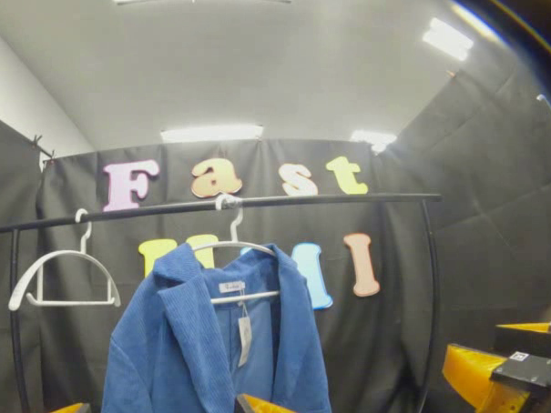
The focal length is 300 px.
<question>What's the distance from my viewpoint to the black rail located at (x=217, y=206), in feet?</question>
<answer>1.7 feet</answer>
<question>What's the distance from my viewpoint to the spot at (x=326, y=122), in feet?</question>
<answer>10.4 feet</answer>
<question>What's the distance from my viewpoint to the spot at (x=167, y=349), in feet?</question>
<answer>1.0 feet</answer>
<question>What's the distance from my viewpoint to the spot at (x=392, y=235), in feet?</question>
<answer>4.1 feet</answer>
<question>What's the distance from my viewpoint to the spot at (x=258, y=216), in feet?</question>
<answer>4.2 feet</answer>
